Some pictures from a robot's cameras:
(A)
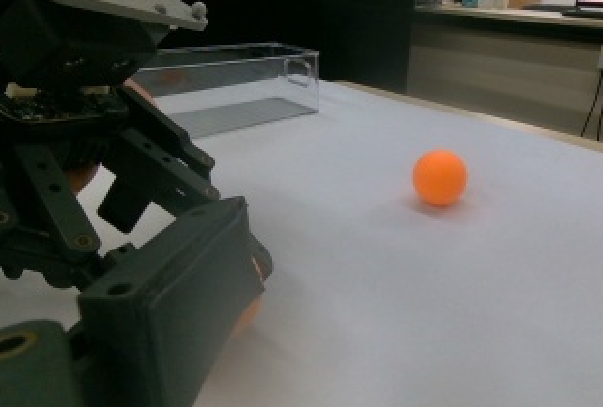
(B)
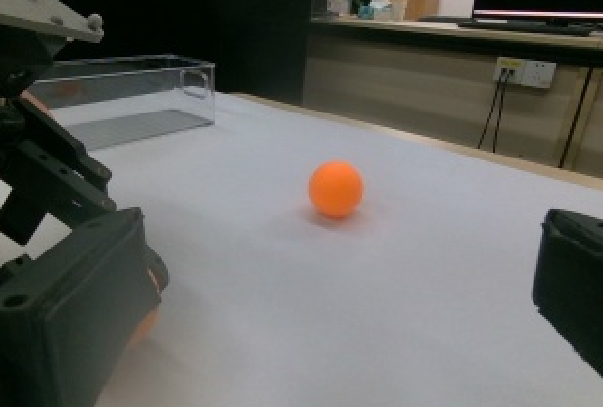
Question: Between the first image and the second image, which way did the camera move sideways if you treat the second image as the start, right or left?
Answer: left

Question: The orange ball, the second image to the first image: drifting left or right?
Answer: right

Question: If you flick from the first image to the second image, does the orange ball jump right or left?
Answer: left

